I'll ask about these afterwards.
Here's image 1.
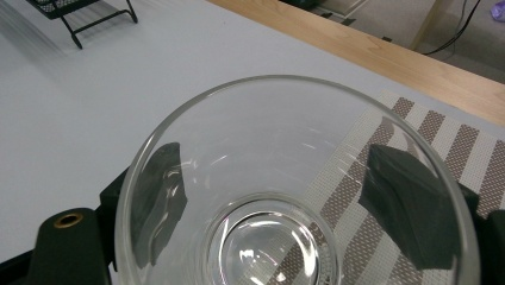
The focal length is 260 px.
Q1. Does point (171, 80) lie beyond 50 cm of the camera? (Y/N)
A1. N

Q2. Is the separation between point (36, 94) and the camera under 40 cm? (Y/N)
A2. Y

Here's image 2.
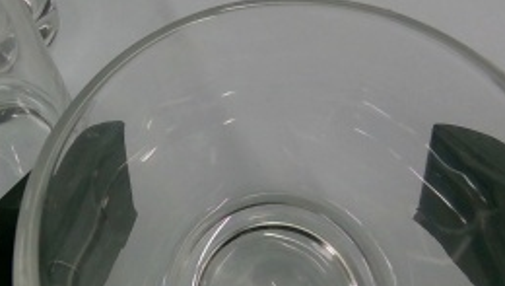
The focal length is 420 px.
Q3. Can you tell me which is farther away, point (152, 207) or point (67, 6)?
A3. Point (67, 6)

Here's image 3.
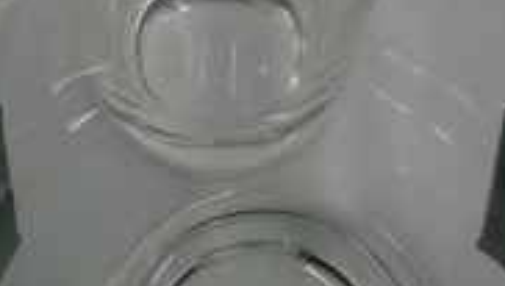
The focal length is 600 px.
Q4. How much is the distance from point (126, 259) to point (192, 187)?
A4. 2.1 cm

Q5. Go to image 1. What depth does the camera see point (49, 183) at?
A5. 16.4 cm

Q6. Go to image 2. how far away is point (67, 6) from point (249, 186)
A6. 13.8 cm

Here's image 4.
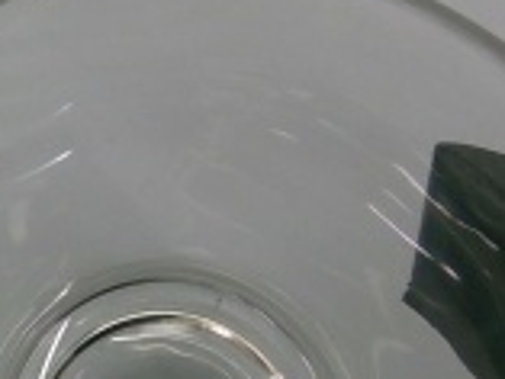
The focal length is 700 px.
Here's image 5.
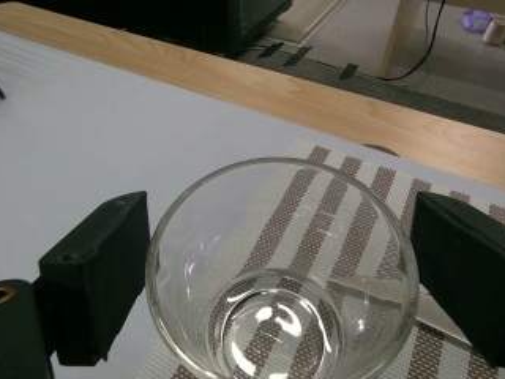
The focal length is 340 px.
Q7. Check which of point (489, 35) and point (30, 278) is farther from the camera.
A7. Point (489, 35)

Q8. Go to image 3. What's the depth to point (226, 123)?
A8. 13.4 cm

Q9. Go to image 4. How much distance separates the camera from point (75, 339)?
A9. 13.1 cm

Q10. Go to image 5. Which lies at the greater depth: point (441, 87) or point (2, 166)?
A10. Point (441, 87)

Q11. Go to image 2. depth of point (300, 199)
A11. 14.6 cm

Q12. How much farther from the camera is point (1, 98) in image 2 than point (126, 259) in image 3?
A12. 5.2 cm

